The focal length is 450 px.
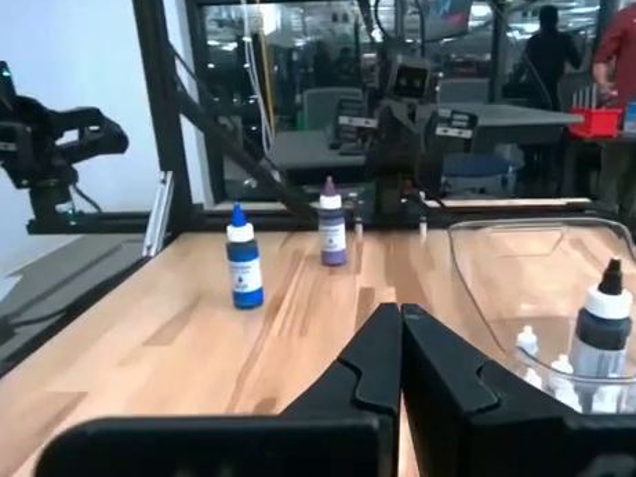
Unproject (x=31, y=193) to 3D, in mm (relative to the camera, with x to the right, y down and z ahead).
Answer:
(-474, -74, 789)

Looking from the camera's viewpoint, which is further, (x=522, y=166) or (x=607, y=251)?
(x=522, y=166)

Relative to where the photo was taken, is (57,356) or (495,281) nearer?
(57,356)

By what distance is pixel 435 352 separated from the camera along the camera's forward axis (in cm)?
7.6

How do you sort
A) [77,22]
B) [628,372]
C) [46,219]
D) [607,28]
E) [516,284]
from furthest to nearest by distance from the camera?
1. [607,28]
2. [77,22]
3. [46,219]
4. [516,284]
5. [628,372]

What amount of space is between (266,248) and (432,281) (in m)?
0.275

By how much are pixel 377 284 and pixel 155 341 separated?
0.260 meters

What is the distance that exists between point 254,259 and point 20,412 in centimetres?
24.3

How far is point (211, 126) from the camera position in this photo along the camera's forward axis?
0.766 m

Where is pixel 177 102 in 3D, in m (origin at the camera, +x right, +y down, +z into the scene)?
(-0.223, -0.217, 0.743)

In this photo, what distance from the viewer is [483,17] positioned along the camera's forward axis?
2810 millimetres

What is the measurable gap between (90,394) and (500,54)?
313.1 cm

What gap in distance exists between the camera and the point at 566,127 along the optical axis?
1107mm

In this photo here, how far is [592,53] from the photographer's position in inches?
106.66

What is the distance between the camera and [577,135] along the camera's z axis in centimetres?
268.1

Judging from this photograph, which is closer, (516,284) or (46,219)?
(516,284)

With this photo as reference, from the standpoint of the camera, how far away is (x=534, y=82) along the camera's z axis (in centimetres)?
287.8

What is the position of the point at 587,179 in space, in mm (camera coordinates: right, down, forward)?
(1787, -390, 2807)

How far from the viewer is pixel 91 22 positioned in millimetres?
2269

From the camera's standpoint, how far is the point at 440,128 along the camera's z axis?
56.5cm

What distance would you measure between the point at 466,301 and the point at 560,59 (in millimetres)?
3005

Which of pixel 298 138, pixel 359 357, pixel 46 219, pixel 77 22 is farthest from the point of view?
pixel 77 22

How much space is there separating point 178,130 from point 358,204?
0.320 metres
